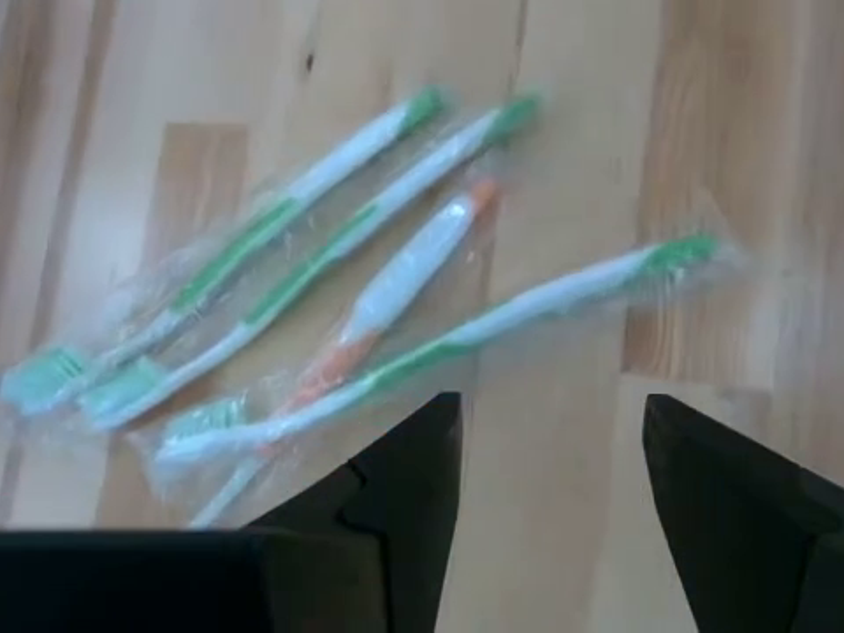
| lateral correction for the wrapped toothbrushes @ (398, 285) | left |
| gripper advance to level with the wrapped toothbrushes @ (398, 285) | 0.078 meters |
